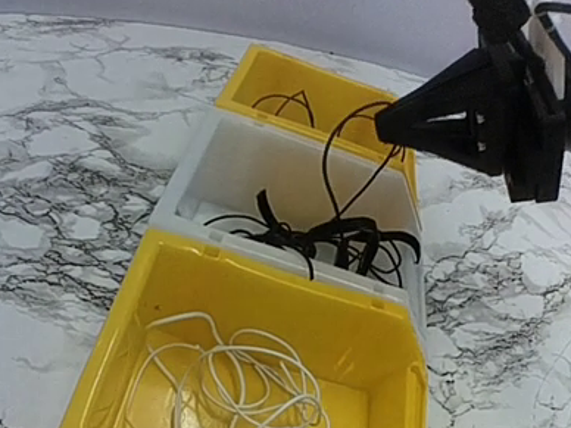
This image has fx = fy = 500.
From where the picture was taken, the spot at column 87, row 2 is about 55 cm away.
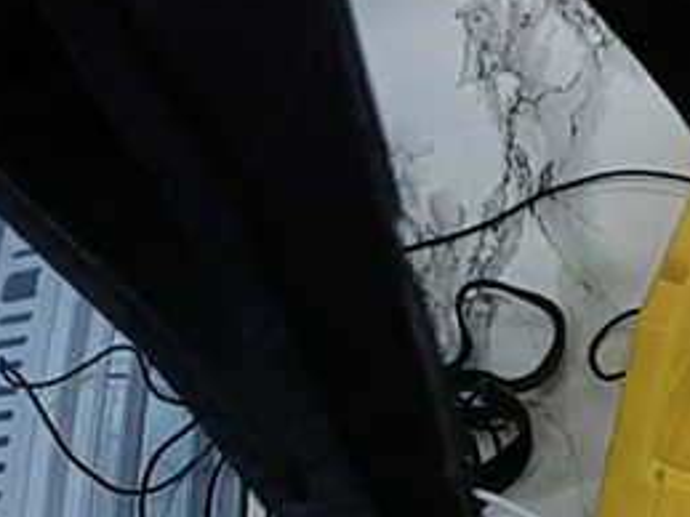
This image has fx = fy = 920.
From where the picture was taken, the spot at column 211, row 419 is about 7 cm away.
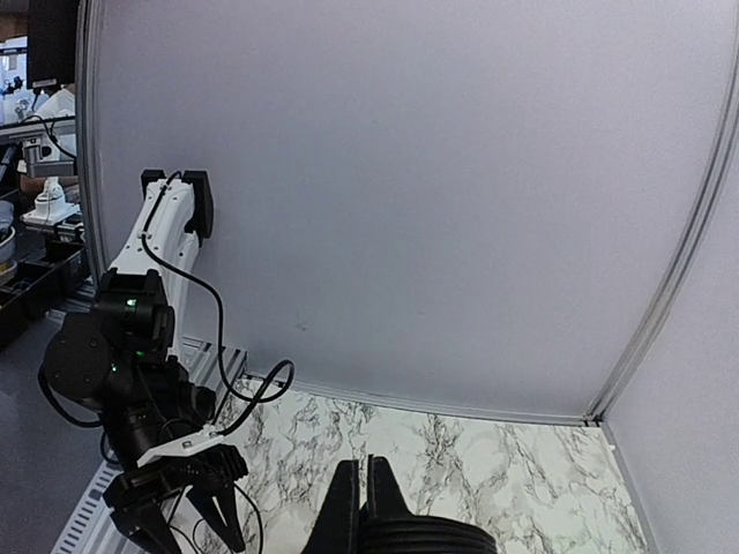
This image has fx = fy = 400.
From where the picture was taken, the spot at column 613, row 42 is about 42 cm away.
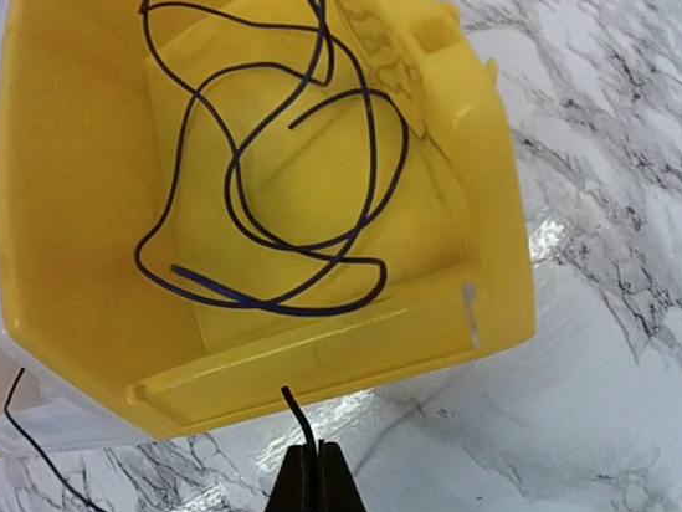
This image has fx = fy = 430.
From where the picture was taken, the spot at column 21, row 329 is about 9 cm away.
